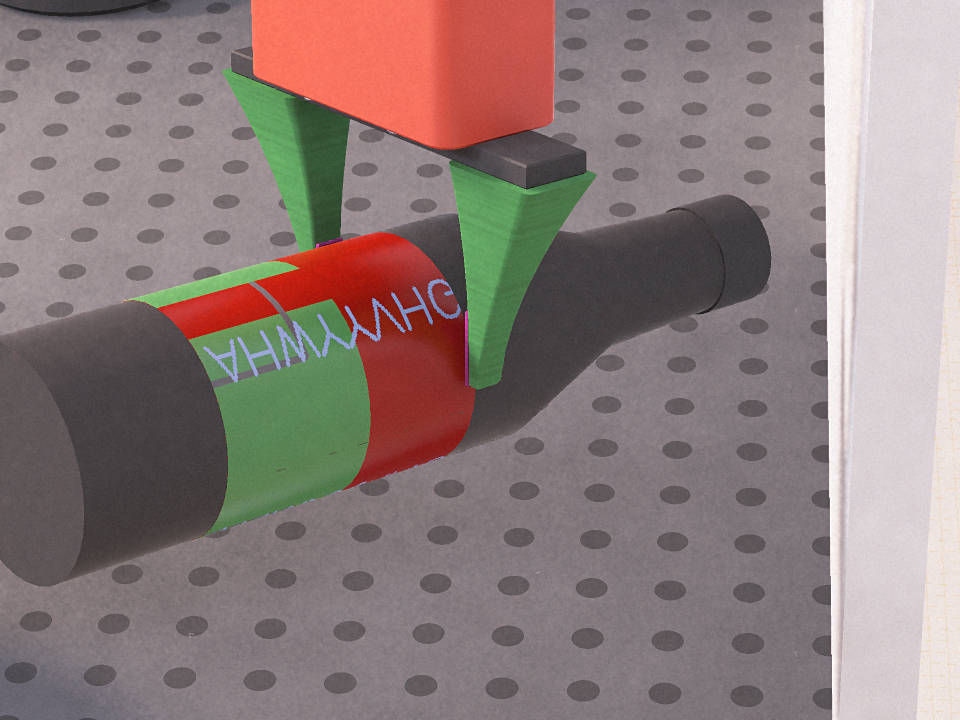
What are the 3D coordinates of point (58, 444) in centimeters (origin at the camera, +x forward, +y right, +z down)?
(74.9, -9.6, 1.9)

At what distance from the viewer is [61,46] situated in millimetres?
1230

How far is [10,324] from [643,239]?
0.29 meters

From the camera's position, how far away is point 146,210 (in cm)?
113.4

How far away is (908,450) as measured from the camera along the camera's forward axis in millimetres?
802

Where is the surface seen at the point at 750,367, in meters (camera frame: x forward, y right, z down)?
(1.048, 0.087, 0.002)

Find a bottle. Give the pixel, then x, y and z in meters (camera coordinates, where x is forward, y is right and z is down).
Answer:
[316, 376], at (0.784, -0.039, 0.004)

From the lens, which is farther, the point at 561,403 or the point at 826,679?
the point at 561,403

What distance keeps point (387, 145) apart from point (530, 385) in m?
0.35

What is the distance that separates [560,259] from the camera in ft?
2.76

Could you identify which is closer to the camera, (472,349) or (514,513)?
(472,349)

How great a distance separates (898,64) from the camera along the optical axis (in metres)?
0.74

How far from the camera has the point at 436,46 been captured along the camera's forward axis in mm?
764

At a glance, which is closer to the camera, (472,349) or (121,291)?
(472,349)

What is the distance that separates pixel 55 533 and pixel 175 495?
0.095 feet

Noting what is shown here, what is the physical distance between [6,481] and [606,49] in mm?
493

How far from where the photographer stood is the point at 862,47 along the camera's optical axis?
31.39 inches

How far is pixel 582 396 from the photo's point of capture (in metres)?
1.04
